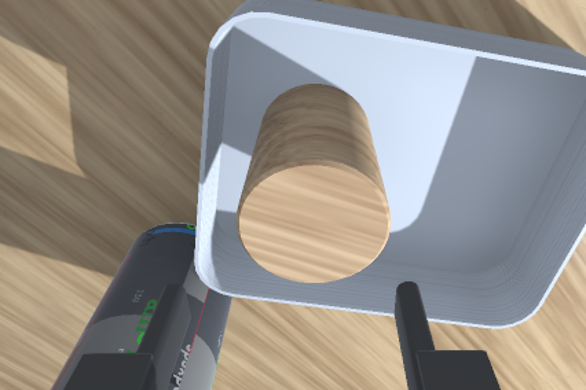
1. Estimate how far the can at (135, 308) sits to the left or right of the gripper tips. Answer in centimeters.
7.6 centimetres to the left
2. Tell me how much farther the gripper must advance to line up with the cylinder at (314, 188). Answer in centimeters.
Roughly 3.3 centimetres
3. What is the vertical displacement of the cylinder at (314, 188) from the gripper axis in the gripper's frame? Answer in centimeters.
1.8 centimetres up
4. As viewed from the wrist camera, by how much is the can at (135, 308) above or below the gripper's line? Answer in centimeters.
5.6 centimetres down
